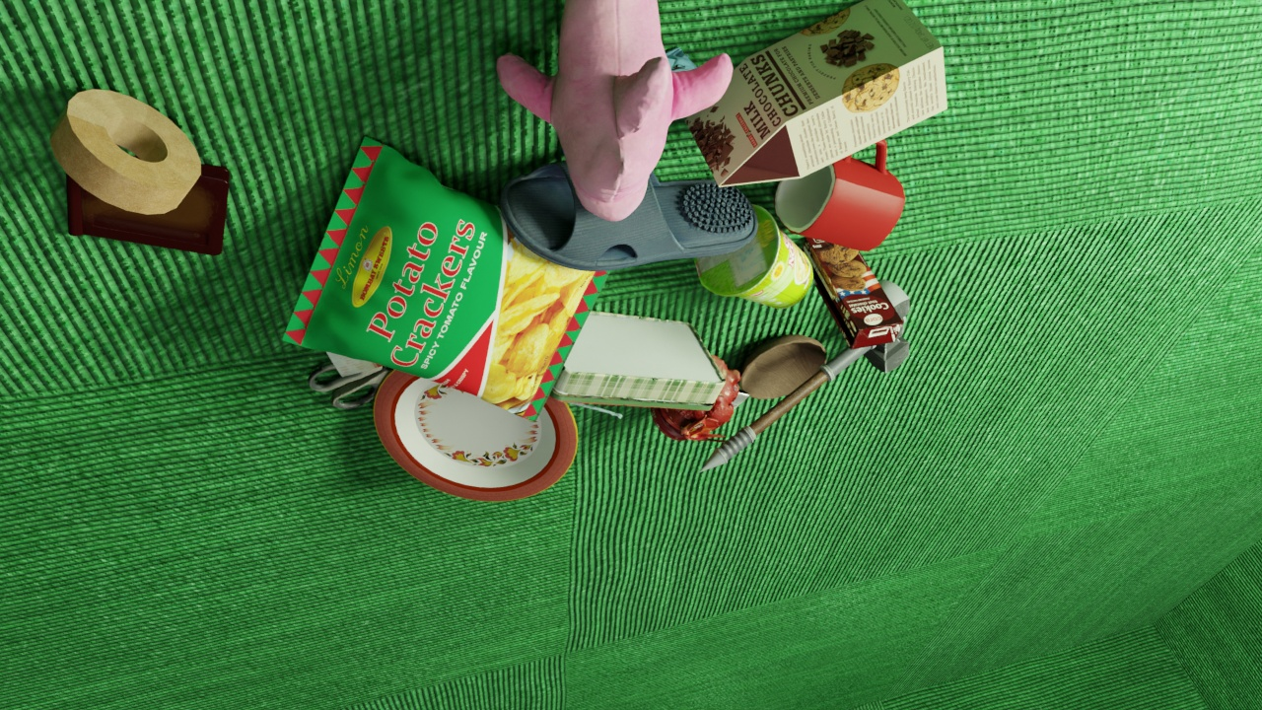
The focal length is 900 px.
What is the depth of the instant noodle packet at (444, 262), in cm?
83.0
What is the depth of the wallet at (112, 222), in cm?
73.7
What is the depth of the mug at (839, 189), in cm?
90.5
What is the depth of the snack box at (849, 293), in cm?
98.1
